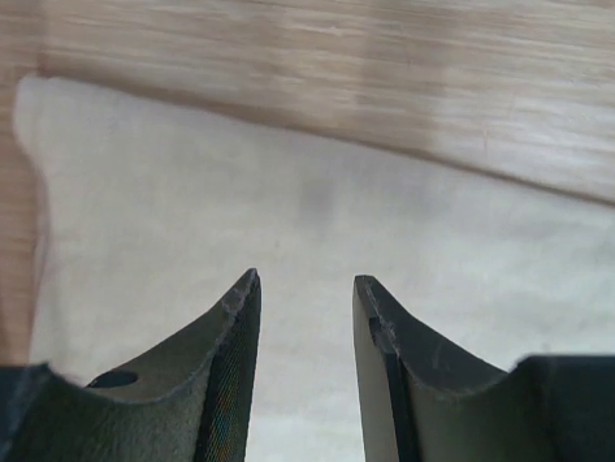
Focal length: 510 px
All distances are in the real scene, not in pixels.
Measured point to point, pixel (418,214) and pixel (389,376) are 10.9 cm apart.
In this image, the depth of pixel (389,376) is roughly 7.9 cm.
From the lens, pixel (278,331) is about 20.6 cm away.
